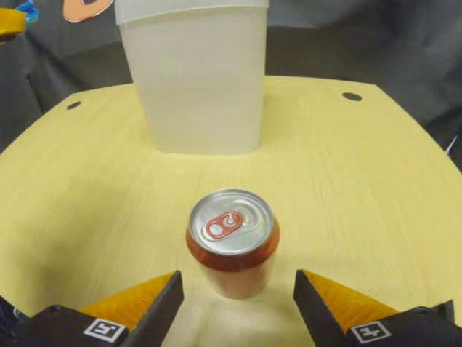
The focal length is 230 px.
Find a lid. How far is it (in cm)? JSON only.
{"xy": [231, 218], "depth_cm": 14.5}
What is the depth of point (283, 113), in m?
0.455
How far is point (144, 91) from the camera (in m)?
0.285
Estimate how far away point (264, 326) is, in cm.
17.5
